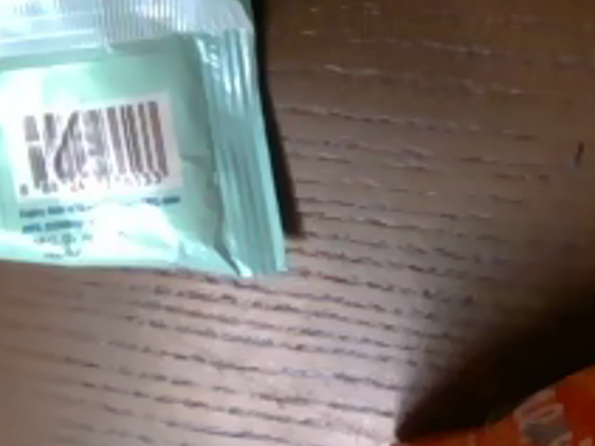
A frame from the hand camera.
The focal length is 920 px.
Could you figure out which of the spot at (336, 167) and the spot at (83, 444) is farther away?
The spot at (83, 444).
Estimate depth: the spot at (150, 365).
~18.1cm.
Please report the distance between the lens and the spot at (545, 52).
~14.9cm.
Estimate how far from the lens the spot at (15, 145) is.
~15.2cm.
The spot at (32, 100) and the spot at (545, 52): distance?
~8.4cm.
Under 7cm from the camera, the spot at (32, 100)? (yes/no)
No.
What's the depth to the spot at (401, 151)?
~15.8cm.
